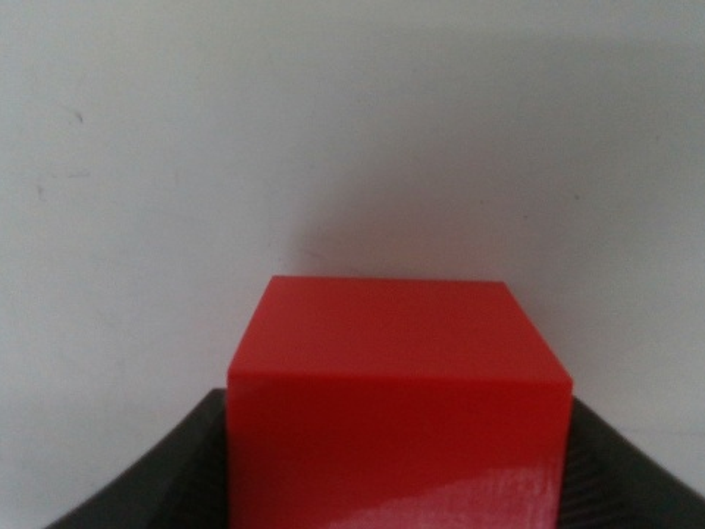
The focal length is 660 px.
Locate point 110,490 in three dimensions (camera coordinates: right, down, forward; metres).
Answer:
(-0.030, 0.028, 0.082)

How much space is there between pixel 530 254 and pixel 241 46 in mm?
70

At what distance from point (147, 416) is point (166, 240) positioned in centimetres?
4.1

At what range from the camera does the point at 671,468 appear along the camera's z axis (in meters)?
0.138

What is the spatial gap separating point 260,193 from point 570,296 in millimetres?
65

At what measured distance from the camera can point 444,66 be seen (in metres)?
0.126

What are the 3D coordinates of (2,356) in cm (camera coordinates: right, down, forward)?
(-8.0, 2.1, 15.1)

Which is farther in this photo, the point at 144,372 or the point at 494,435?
the point at 144,372

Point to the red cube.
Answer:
(394, 373)

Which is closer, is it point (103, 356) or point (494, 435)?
point (494, 435)

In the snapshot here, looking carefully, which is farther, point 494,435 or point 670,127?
point 670,127

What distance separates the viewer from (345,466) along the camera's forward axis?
0.098 metres

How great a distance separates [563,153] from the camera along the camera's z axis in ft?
0.414

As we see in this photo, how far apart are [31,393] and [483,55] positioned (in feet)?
0.404

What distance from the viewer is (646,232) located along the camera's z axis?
0.127 m

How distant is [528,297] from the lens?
13.3cm

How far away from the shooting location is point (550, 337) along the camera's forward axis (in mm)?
134

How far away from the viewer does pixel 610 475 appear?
91mm
